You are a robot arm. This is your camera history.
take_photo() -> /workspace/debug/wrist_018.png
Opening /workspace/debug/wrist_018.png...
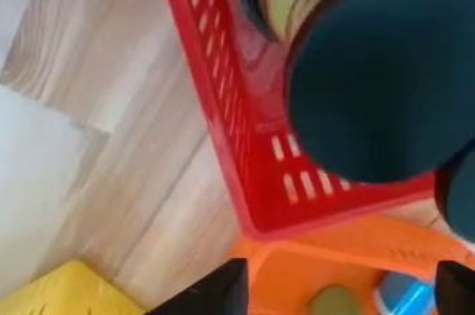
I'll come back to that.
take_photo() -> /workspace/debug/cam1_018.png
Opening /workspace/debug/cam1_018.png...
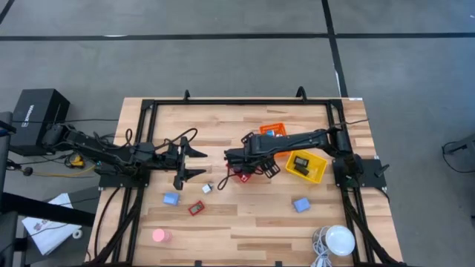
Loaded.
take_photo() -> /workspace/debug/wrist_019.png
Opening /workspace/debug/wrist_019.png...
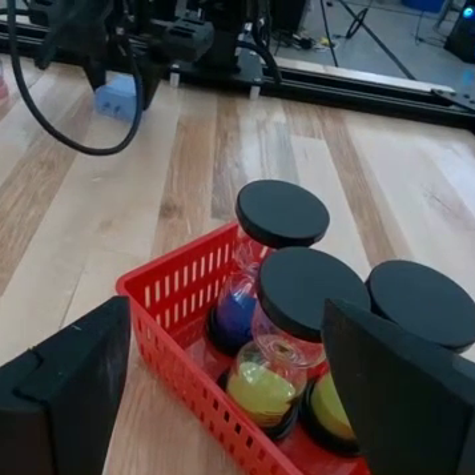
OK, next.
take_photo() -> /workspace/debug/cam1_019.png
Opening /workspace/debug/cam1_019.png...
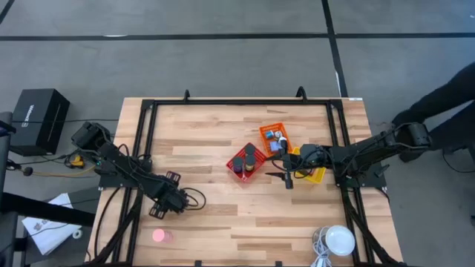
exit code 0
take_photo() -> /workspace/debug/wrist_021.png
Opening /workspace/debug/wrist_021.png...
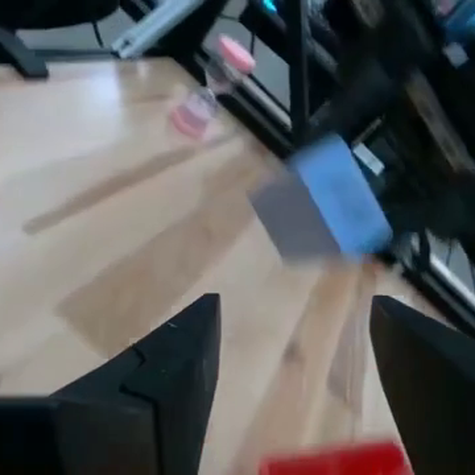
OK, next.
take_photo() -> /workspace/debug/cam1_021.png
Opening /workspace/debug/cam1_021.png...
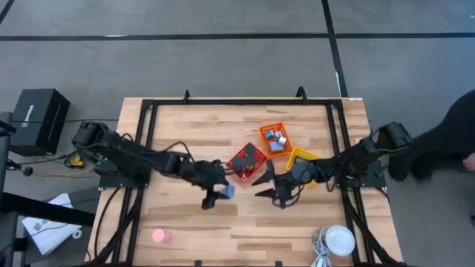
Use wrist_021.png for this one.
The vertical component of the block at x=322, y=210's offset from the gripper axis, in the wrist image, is 0.6 centimeters up.
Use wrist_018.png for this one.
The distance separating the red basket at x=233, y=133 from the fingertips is 6.7 centimeters.
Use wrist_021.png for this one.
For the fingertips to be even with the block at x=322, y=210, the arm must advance 6.9 centimeters.
